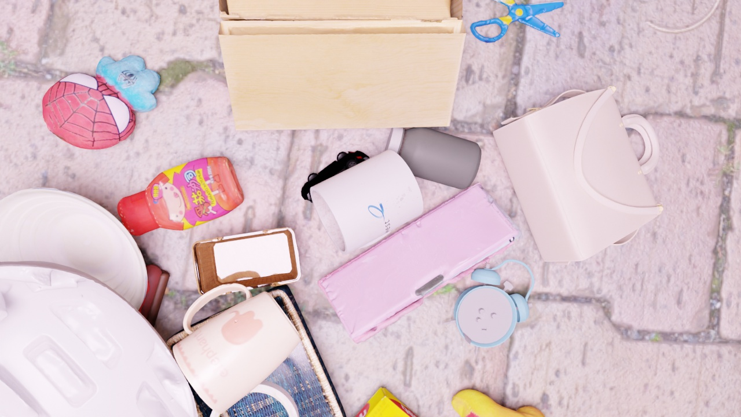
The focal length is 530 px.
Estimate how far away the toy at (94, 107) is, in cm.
60.3
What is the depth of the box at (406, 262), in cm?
62.1
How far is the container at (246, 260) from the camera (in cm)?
61.2
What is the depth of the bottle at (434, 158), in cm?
63.5
